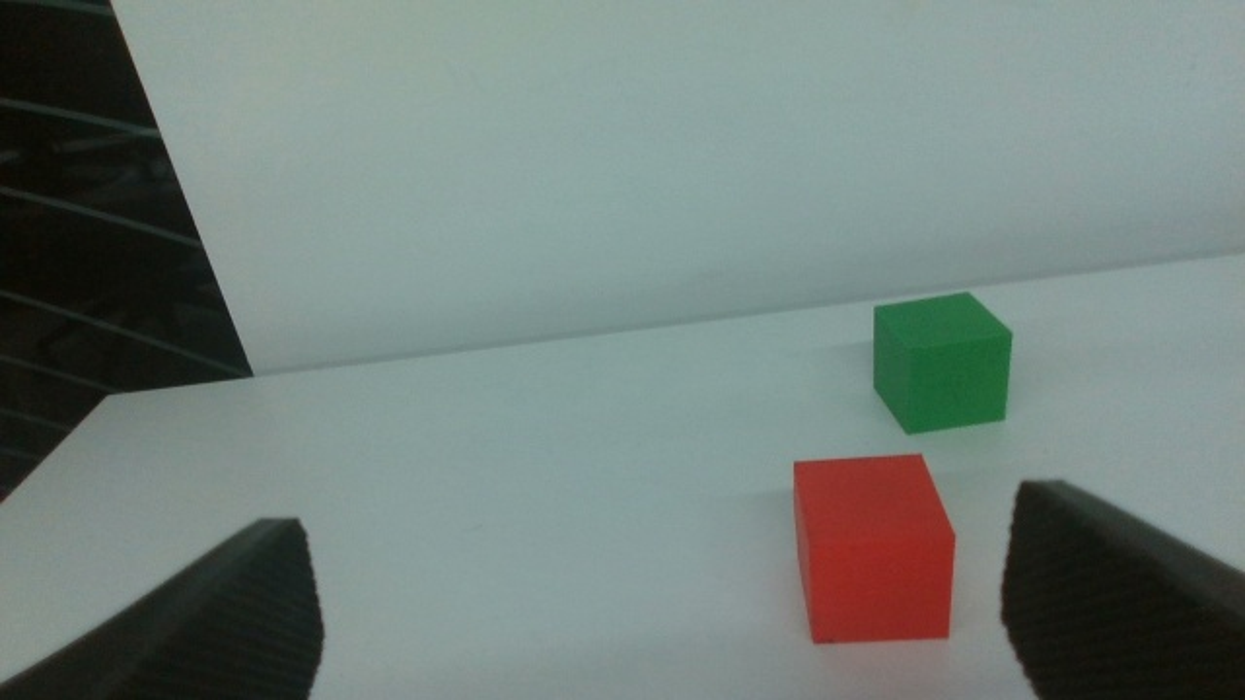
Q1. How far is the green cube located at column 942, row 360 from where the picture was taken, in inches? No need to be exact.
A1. Around 17 in

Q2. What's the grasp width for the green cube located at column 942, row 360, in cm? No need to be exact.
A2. Around 7 cm

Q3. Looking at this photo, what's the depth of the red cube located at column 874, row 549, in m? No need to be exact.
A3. Around 0.30 m

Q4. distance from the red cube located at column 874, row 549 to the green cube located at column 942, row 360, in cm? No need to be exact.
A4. Around 15 cm

